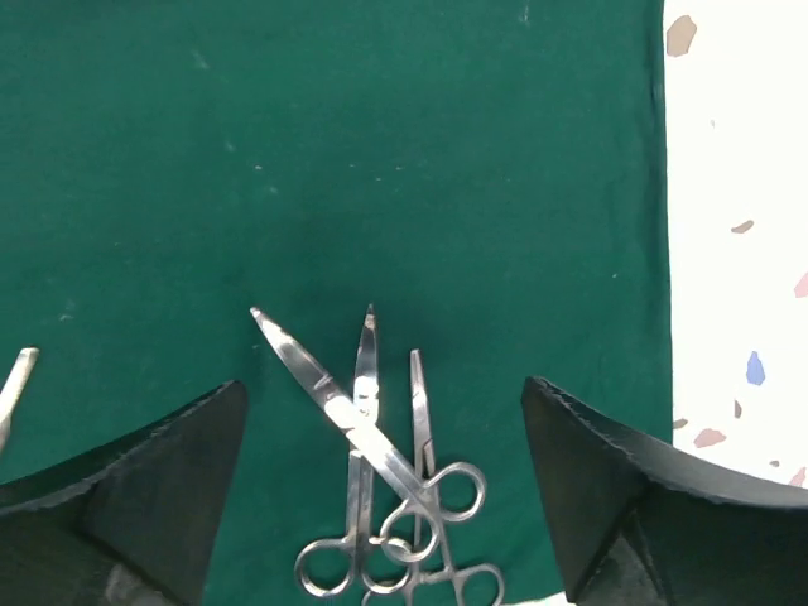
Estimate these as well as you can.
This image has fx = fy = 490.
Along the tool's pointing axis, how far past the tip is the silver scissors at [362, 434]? 0.8 inches
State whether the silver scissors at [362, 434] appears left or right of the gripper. left
